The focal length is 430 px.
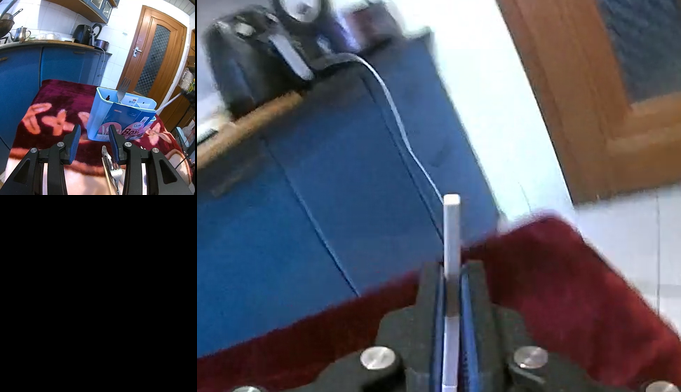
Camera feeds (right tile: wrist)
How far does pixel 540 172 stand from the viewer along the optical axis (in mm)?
1523

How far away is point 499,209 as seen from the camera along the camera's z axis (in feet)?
5.502

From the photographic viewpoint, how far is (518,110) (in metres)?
1.423

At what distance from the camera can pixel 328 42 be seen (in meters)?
1.255

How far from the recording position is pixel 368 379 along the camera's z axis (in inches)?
2.82

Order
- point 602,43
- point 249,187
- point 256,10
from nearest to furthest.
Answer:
point 249,187
point 256,10
point 602,43

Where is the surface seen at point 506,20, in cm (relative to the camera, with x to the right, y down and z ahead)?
(20.9, -54.2, 124.2)

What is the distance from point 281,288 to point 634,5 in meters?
1.182

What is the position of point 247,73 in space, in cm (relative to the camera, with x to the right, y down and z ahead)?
(-50.4, -31.5, 101.7)

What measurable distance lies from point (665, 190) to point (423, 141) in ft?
2.759

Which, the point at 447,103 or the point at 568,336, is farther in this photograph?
the point at 447,103

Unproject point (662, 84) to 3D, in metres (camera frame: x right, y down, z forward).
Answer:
(0.690, -0.336, 1.168)

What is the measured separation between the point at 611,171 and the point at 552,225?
1.053 metres

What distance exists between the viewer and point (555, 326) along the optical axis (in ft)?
1.041

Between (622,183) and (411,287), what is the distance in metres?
1.142

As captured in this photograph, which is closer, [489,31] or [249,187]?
[249,187]

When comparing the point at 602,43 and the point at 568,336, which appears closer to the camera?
the point at 568,336

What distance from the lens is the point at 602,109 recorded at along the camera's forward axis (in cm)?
127.8

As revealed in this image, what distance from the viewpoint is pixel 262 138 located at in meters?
0.815

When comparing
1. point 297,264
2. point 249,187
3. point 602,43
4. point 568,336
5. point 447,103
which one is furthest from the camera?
point 447,103

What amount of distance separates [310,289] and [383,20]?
0.879m

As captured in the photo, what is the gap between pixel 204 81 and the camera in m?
1.200

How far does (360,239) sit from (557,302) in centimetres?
74.0
